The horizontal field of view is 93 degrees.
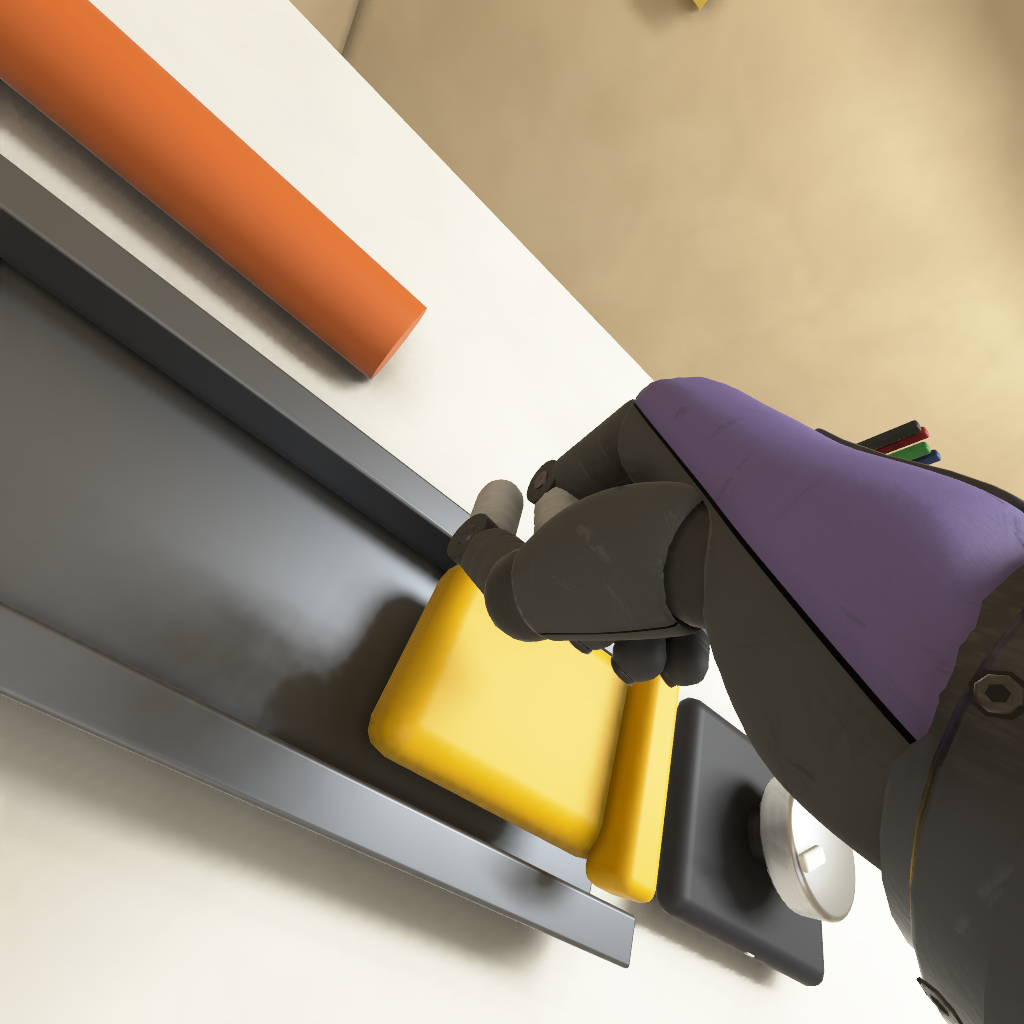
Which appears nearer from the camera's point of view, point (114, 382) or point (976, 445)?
point (114, 382)

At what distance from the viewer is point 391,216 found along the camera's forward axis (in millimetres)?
380

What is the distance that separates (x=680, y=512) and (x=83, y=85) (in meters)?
0.326

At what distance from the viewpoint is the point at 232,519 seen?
0.217 m

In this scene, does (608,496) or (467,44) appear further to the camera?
(467,44)

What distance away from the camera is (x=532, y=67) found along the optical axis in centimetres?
130.3

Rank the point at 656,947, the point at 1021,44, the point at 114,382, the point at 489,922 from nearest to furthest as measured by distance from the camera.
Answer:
the point at 114,382 → the point at 489,922 → the point at 656,947 → the point at 1021,44

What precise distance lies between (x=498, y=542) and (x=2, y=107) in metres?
0.339

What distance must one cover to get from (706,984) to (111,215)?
0.556 m

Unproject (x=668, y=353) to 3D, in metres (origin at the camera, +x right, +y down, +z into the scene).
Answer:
(0.568, -0.576, 1.767)

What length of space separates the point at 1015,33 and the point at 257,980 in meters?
1.837

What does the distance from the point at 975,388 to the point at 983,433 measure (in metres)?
0.193

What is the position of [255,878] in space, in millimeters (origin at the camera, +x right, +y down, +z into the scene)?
(-102, 145, 193)

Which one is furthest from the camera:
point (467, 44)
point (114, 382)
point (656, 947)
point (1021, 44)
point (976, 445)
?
point (976, 445)

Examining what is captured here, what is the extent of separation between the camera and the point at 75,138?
0.789 ft

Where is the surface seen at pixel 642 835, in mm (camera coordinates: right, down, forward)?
(54, 134, 201)

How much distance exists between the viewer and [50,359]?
198 mm

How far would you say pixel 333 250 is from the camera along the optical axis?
259mm

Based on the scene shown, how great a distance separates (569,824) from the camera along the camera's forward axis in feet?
0.667

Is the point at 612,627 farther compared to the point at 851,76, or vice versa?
the point at 851,76

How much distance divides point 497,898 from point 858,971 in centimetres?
40.9

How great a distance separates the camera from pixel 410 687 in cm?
18.7

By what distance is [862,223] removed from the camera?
1.320 meters
